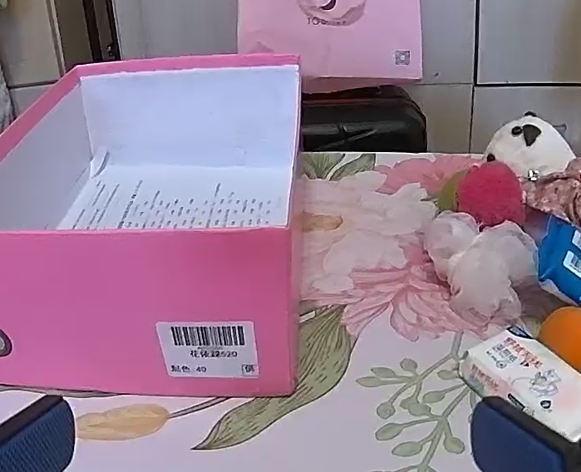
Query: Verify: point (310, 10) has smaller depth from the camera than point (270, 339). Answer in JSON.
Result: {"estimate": false}
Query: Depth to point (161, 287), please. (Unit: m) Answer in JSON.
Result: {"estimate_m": 0.289}
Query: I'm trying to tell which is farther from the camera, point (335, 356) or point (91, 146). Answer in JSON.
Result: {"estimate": "point (91, 146)"}
